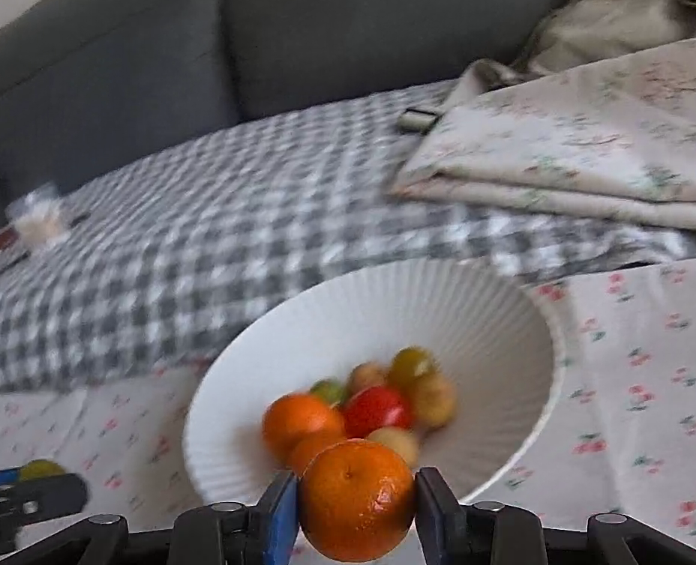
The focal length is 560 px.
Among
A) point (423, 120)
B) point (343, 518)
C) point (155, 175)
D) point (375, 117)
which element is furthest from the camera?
point (155, 175)

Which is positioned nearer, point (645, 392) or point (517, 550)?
point (517, 550)

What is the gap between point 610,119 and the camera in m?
0.449

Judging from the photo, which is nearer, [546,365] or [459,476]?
[459,476]

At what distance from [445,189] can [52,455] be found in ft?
1.241

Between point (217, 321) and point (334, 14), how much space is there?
575mm

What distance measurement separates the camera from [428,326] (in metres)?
0.353

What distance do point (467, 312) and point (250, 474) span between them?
162mm

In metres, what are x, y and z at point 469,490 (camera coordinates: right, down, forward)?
(0.051, 0.086, 0.217)

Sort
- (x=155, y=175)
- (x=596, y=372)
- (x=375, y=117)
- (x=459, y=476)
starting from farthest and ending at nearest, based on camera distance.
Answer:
(x=155, y=175)
(x=375, y=117)
(x=596, y=372)
(x=459, y=476)

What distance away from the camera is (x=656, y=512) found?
212mm

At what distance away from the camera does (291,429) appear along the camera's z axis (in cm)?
27.5

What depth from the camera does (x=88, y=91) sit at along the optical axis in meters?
0.928

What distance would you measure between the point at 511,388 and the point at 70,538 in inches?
9.30

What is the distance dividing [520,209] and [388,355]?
0.145 m

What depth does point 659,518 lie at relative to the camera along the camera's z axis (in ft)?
0.687

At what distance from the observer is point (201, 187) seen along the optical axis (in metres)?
0.637

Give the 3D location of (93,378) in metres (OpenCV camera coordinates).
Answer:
(-0.227, 0.081, 0.457)

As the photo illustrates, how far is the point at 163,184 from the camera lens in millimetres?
720

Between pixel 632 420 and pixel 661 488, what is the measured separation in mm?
45

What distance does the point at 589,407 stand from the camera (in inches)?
11.01

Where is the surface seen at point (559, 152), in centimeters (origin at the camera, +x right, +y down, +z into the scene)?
(16.0, -10.2, 39.9)

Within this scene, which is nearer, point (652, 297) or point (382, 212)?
point (652, 297)
